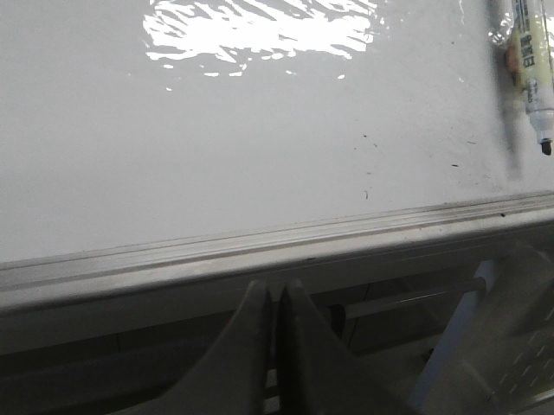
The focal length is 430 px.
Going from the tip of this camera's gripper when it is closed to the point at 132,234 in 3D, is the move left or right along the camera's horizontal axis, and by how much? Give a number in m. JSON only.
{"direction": "left", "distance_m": 0.058}

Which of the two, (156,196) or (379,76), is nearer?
(156,196)

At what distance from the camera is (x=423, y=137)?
0.754ft

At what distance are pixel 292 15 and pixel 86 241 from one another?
0.141 metres

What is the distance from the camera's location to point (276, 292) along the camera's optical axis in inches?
4.04

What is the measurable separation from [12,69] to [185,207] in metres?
0.084

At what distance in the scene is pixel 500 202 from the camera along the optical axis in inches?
9.55

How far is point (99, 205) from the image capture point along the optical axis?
0.561 ft

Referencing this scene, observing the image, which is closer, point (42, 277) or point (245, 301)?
point (245, 301)

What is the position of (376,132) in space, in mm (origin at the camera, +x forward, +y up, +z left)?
(219, 30, -51)

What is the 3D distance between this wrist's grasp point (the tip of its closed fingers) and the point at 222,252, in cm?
7.2

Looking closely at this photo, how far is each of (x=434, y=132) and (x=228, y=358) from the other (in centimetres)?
19.3

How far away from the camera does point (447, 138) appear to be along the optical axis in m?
0.236

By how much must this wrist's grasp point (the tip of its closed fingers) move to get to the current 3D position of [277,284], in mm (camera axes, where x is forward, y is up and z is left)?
(79, -10, 0)

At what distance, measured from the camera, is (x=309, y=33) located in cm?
21.4

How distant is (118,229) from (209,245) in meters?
0.038

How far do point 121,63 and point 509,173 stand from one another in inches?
8.46

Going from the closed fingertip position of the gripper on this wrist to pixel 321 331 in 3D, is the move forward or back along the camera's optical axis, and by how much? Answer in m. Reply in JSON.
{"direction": "back", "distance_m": 0.030}

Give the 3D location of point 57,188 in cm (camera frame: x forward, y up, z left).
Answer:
(16.7, 0.1, 8.5)

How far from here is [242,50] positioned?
200 millimetres

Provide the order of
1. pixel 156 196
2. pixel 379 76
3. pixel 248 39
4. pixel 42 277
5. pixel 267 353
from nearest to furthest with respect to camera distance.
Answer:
1. pixel 267 353
2. pixel 42 277
3. pixel 156 196
4. pixel 248 39
5. pixel 379 76

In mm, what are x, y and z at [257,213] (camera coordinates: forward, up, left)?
(193, -10, 9)

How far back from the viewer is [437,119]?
0.771ft

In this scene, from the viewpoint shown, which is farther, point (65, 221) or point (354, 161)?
point (354, 161)

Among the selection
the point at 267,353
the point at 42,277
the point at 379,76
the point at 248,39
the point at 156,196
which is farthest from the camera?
the point at 379,76

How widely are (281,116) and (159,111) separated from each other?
0.183 feet

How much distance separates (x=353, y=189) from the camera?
210mm
